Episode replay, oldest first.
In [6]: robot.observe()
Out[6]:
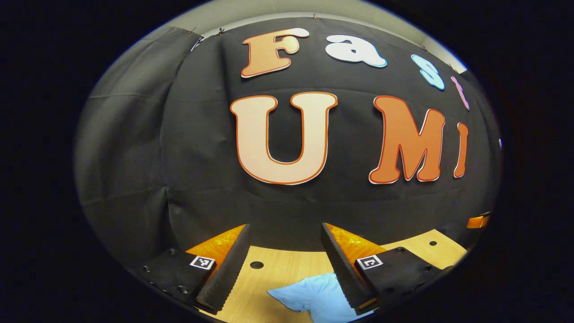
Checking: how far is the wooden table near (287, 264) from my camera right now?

45.1 cm.

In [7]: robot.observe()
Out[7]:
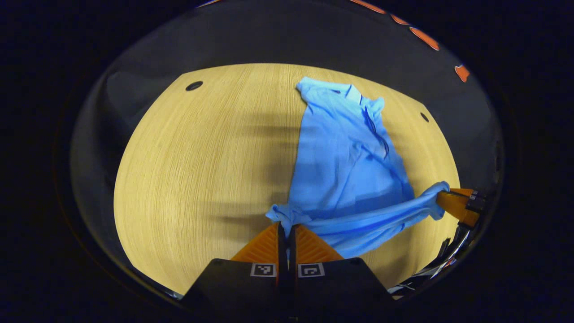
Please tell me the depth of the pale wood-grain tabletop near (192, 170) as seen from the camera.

20.7 cm.

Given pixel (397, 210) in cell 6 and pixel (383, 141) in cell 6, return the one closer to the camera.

Pixel (383, 141) in cell 6.

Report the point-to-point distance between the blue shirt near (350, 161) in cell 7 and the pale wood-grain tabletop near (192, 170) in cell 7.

26.8 cm.

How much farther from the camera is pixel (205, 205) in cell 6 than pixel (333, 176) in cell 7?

27.0 cm.

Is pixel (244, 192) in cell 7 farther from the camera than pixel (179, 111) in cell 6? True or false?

False.

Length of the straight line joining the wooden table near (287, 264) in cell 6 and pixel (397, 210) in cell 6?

50.4 cm.

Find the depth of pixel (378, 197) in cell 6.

40.6 cm.

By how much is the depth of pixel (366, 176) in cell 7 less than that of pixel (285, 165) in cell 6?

21.7 cm.

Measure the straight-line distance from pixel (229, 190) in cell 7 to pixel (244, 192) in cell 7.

2.3 cm.

